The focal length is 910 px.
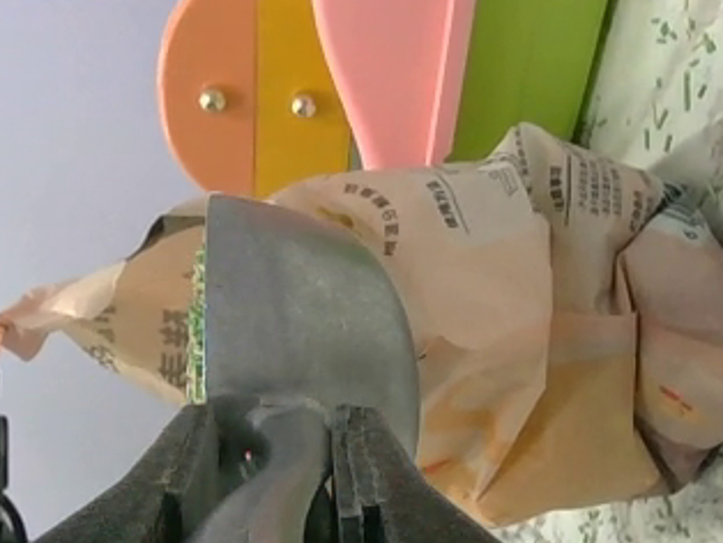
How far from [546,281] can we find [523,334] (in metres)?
0.020

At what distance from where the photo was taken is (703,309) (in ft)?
0.981

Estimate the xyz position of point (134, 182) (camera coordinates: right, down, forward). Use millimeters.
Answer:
(-250, -97, 992)

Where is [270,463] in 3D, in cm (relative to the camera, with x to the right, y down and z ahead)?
(-1.2, 2.4, 11.4)

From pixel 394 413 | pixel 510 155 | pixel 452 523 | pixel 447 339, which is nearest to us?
pixel 452 523

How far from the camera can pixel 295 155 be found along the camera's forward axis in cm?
76.9

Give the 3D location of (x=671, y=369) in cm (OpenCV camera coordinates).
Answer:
(10.1, 3.2, 30.0)

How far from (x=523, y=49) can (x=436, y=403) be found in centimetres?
22.2

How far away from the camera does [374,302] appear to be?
172 millimetres

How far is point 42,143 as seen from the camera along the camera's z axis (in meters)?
0.989

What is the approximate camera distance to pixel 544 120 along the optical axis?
1.545 ft

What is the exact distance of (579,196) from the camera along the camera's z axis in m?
0.321

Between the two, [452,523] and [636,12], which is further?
[636,12]

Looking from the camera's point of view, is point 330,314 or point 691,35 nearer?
point 330,314

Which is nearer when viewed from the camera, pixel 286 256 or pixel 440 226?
pixel 286 256

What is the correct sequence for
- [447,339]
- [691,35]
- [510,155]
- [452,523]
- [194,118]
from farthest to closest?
1. [194,118]
2. [691,35]
3. [510,155]
4. [447,339]
5. [452,523]

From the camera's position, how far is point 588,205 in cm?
32.0

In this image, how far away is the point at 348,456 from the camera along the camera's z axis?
11.4cm

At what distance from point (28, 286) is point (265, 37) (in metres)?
0.431

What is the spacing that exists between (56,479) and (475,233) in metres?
0.784

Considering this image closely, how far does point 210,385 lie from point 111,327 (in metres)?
0.159

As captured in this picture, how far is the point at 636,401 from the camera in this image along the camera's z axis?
0.315 metres

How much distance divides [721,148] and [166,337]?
212 mm
